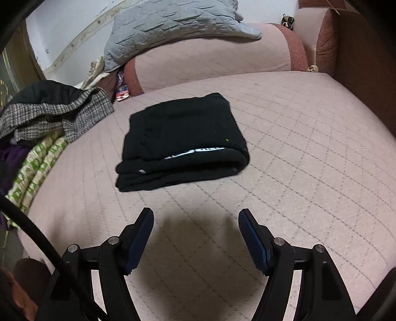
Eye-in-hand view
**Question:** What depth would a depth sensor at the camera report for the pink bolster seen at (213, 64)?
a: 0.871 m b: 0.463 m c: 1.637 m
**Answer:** b: 0.463 m

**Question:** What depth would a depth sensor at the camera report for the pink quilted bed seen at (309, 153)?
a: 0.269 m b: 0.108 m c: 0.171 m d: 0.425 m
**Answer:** c: 0.171 m

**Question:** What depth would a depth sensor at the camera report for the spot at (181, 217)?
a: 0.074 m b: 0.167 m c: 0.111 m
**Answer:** b: 0.167 m

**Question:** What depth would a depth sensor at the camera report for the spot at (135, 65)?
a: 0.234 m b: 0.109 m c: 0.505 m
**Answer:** c: 0.505 m

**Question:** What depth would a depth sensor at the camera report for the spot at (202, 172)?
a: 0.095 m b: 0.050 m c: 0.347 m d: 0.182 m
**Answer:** d: 0.182 m

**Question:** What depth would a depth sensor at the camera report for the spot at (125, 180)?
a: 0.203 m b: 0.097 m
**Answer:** a: 0.203 m

